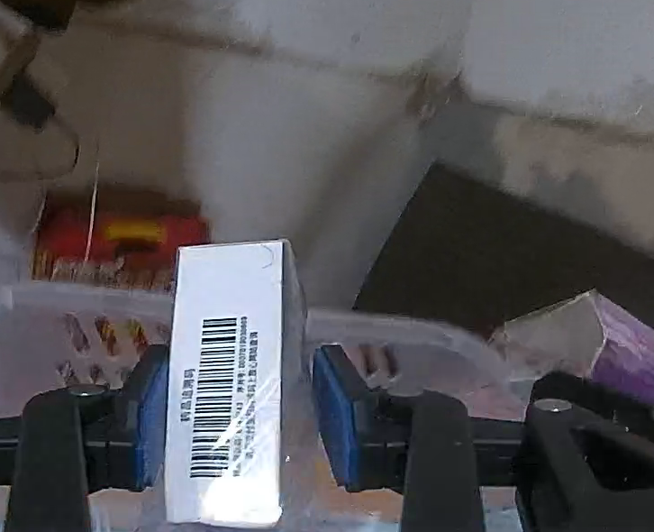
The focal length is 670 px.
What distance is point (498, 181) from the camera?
1258 mm

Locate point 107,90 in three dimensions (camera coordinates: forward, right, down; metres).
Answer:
(0.860, -0.296, -0.237)

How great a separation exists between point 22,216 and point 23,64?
219 millimetres

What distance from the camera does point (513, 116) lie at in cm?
123.1

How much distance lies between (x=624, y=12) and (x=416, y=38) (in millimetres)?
400

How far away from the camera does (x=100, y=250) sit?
0.90 meters

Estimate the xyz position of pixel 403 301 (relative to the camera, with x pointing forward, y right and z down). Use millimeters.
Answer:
(1272, 144, 68)

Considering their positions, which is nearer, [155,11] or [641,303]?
[155,11]

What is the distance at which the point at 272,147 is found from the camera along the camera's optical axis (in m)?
1.09

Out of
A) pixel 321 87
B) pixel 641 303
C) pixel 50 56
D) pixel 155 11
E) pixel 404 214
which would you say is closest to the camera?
pixel 50 56

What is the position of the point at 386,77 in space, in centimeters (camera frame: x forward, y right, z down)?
(120.0, 11.2, -34.1)

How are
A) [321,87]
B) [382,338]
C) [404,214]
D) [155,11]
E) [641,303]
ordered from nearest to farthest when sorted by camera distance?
[382,338]
[155,11]
[641,303]
[321,87]
[404,214]

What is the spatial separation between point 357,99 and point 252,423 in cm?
108.8

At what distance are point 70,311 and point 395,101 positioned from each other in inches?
39.84

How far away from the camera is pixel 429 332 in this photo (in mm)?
398

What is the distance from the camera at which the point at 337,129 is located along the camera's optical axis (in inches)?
46.04

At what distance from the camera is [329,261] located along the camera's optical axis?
1.29 m

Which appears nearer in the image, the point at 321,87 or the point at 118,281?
the point at 118,281

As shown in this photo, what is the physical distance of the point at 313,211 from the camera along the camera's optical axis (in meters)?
1.21

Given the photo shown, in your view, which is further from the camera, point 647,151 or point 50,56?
point 647,151

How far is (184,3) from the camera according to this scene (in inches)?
34.83

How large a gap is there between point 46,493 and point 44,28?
31.26 inches

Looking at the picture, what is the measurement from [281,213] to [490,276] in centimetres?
38.6
